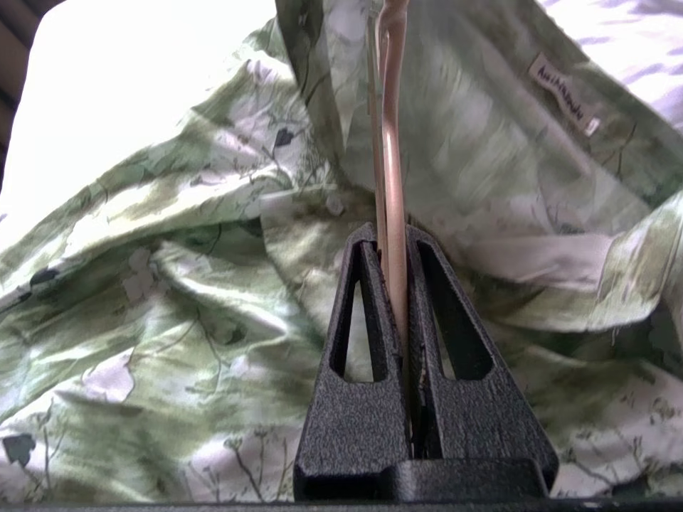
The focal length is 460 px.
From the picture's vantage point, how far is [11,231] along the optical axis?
43.0 cm

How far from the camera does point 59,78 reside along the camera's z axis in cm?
50.7

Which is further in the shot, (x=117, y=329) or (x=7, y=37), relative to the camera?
(x=7, y=37)

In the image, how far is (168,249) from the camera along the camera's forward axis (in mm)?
330

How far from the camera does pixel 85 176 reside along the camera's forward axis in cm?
42.6

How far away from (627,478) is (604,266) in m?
0.099

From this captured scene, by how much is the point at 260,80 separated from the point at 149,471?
31.1 cm

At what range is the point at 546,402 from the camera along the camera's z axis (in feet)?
0.768

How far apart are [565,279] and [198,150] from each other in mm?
303

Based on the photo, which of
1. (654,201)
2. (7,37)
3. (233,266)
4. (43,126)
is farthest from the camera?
(7,37)

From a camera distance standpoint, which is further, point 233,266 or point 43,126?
point 43,126

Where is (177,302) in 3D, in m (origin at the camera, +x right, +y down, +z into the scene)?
(-0.119, 0.034, 0.337)

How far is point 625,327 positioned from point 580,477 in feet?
0.250

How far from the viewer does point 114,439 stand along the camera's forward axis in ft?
0.916

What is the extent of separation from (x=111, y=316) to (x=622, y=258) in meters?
0.334

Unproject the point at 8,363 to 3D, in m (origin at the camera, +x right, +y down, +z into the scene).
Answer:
(-0.240, 0.077, 0.338)

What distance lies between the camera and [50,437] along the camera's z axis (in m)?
0.281

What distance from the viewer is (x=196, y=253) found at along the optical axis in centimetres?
32.9

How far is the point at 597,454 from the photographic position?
0.213m

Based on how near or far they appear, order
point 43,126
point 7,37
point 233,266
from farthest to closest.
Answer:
point 7,37 > point 43,126 > point 233,266

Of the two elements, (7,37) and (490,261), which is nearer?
(490,261)

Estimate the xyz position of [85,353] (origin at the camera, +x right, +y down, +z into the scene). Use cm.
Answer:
(-18.0, 6.9, 32.7)

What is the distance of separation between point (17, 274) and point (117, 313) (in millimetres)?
106
